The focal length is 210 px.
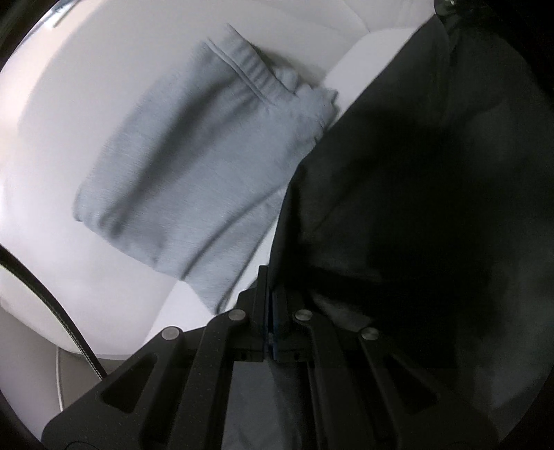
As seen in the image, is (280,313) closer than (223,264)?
Yes

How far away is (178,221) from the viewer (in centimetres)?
22.6

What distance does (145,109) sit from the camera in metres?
0.18

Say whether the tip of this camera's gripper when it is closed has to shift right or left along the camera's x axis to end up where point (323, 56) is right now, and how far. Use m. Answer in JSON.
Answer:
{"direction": "right", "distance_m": 0.094}

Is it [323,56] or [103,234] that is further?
[323,56]

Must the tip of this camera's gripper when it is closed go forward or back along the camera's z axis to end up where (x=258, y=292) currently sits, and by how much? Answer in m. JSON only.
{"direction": "back", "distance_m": 0.036}

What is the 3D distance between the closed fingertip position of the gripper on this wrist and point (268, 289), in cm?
3.1

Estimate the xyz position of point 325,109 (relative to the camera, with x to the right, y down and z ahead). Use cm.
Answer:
(6.1, -13.8, 22.6)

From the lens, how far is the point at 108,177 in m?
0.18

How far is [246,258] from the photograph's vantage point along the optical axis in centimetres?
22.3

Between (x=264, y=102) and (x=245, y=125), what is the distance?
1.44 inches

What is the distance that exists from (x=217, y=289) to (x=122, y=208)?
0.14 meters

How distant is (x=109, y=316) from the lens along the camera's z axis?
273 mm

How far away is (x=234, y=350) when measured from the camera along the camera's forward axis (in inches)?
2.53

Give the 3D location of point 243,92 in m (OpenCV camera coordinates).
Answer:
(-0.037, -0.150, 0.208)

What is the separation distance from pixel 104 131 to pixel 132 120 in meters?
0.07

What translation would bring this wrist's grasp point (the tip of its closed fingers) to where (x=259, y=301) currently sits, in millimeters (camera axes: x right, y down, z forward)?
(-7, -1, -42)

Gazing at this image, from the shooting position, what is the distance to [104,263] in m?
0.25

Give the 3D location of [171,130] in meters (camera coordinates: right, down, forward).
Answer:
(-0.112, -0.100, 0.193)

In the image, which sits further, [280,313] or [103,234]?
[103,234]

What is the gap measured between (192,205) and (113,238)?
0.13 m

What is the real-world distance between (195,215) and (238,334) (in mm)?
183

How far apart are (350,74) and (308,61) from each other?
0.261 ft

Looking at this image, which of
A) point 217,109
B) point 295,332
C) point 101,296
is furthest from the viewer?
point 101,296

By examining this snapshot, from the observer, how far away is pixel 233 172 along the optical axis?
230 mm

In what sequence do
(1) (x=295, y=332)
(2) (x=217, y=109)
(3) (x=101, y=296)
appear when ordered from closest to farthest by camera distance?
(1) (x=295, y=332)
(2) (x=217, y=109)
(3) (x=101, y=296)

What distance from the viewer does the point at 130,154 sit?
0.604 ft
